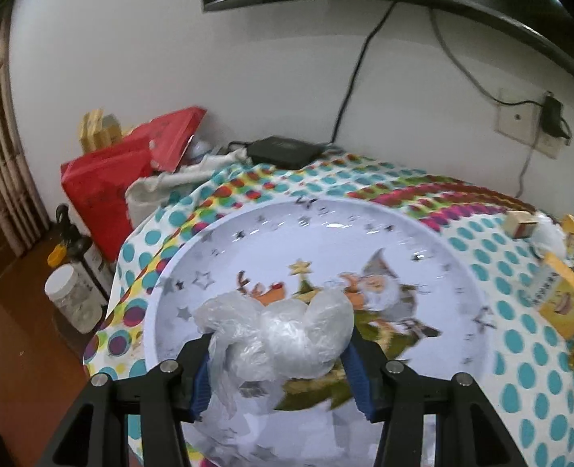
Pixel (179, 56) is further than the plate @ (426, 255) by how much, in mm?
Depth difference is 219 millimetres.
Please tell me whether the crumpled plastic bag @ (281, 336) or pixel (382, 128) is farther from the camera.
Pixel (382, 128) lies farther out.
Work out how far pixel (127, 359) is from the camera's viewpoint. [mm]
Close to 138 millimetres.
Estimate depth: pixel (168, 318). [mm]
I'd estimate 154 millimetres.
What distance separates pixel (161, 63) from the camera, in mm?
445 millimetres.
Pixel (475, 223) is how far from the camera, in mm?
It's roughly 266 millimetres from the lens.
